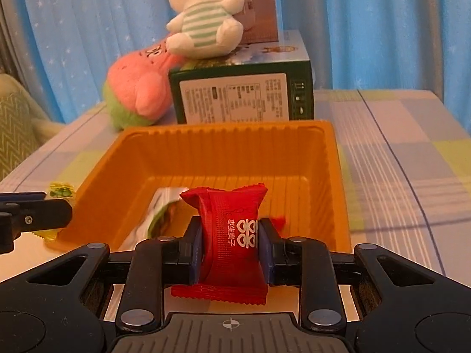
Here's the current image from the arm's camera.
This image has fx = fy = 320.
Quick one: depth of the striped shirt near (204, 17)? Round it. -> Maybe 44cm.
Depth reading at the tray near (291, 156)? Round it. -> It's 38cm away.
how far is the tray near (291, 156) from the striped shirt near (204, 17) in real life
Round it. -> Looks like 23cm.
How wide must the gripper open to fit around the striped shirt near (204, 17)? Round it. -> About 6cm.
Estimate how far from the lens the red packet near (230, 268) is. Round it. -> 12cm from the camera.
